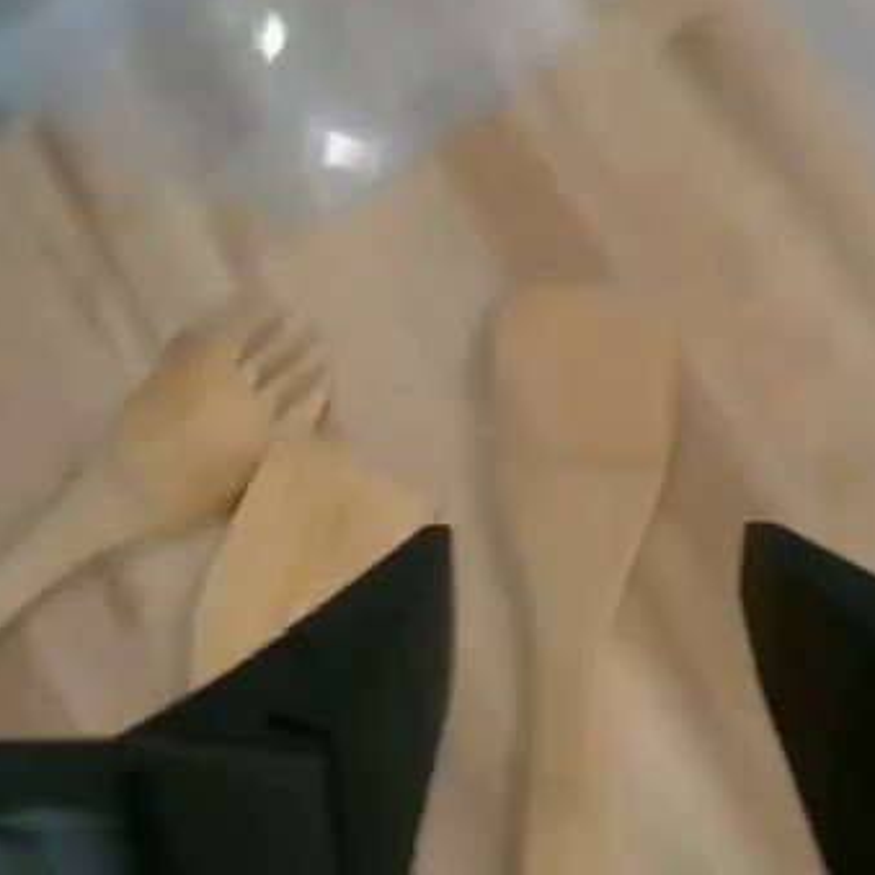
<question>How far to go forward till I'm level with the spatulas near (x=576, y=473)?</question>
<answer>Around 16.1 cm to go.</answer>
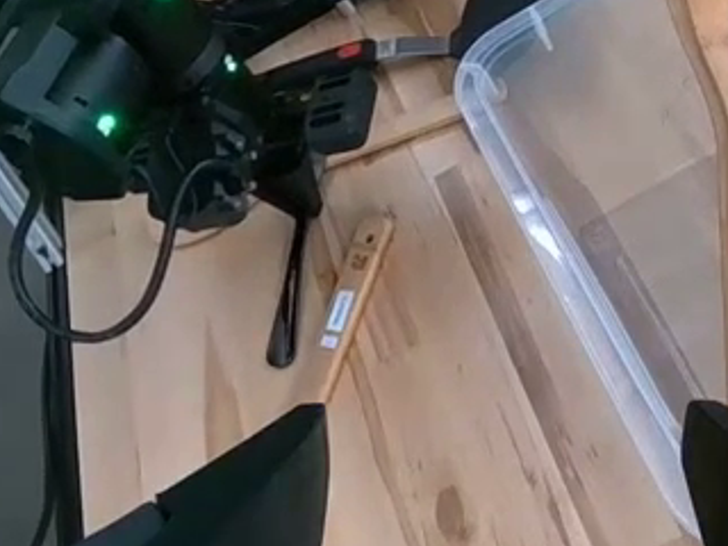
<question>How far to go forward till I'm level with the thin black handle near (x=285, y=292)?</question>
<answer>Around 39.1 cm to go.</answer>
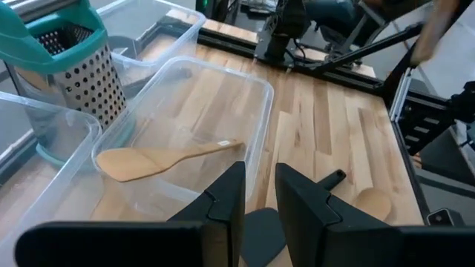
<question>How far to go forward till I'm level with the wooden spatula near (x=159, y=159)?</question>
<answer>Around 17.5 cm to go.</answer>
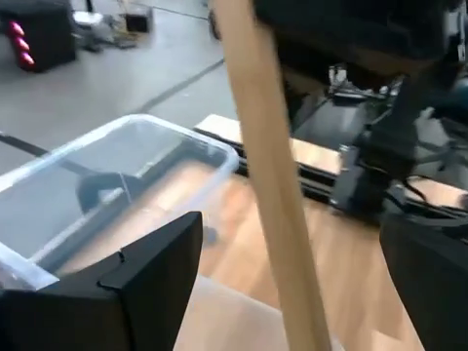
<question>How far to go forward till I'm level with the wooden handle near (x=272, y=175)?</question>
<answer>Around 0.8 cm to go.</answer>
